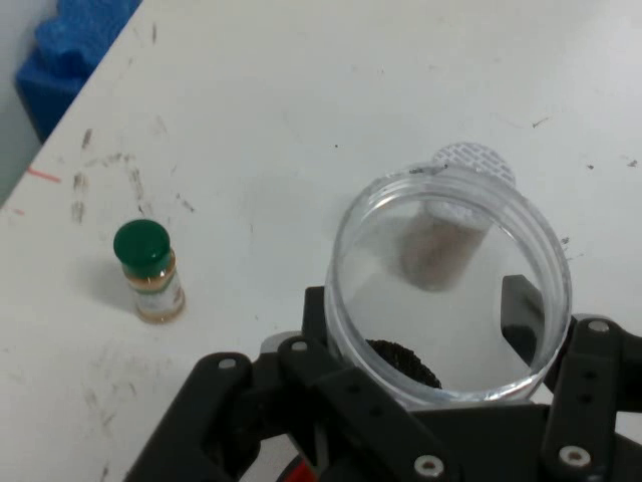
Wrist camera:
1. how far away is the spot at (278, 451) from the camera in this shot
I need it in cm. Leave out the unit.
44.5
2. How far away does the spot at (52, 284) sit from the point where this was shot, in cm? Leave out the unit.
49.5
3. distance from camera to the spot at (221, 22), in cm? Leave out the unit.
67.0
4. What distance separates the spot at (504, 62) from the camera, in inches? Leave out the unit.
26.8
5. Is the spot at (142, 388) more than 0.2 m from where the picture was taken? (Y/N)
Y
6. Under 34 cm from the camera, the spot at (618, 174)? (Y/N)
N
